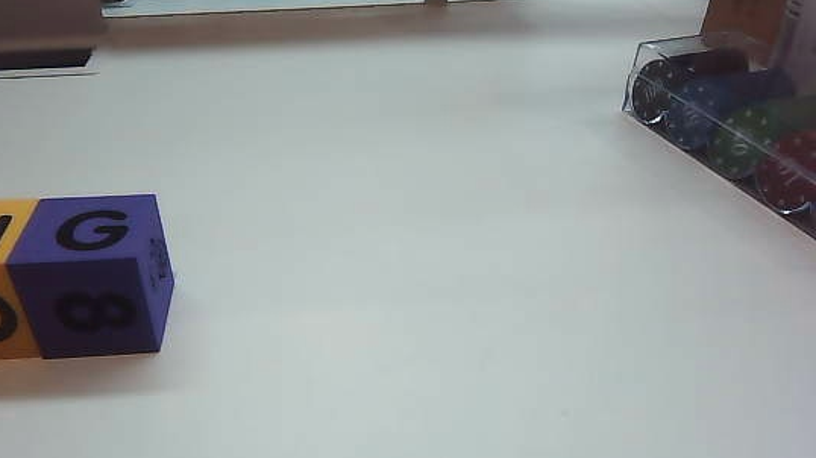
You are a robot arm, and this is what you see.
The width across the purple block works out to 0.068 m.
